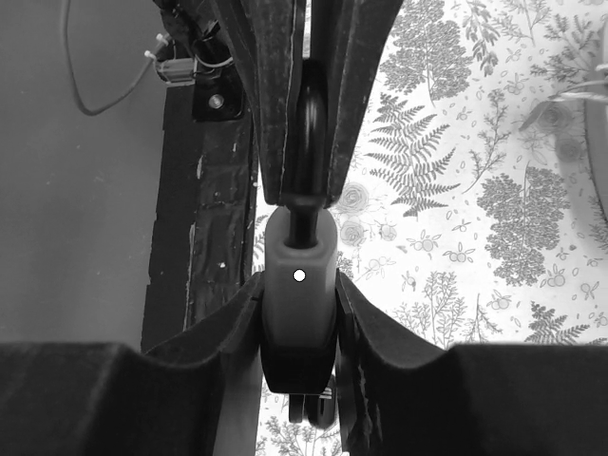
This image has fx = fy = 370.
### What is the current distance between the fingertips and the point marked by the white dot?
6 cm

